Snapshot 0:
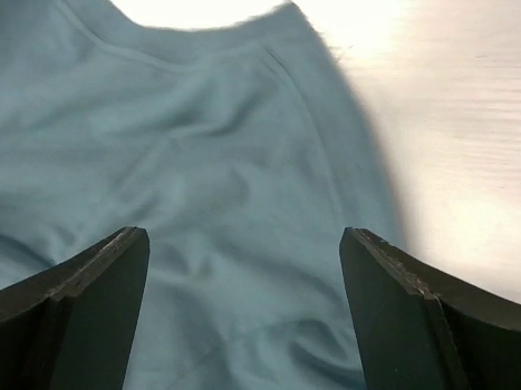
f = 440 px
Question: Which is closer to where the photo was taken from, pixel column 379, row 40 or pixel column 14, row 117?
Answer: pixel column 379, row 40

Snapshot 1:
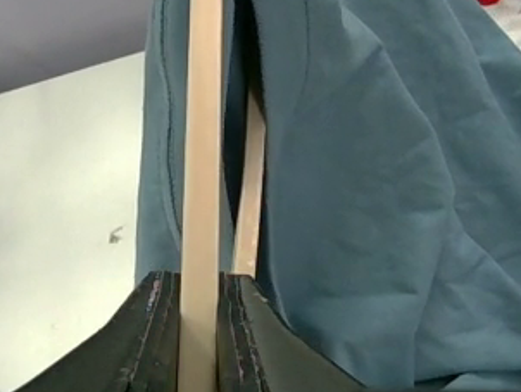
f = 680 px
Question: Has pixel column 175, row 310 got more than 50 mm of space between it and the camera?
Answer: yes

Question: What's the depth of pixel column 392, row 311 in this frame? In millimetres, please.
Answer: 339

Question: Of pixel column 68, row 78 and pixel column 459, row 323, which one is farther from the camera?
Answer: pixel column 68, row 78

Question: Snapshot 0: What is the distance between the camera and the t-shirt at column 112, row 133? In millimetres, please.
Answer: 280

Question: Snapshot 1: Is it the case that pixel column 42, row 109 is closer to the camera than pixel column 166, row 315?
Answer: no

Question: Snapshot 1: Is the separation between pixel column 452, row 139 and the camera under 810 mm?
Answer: yes

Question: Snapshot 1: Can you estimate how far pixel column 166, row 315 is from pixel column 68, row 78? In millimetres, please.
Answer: 654

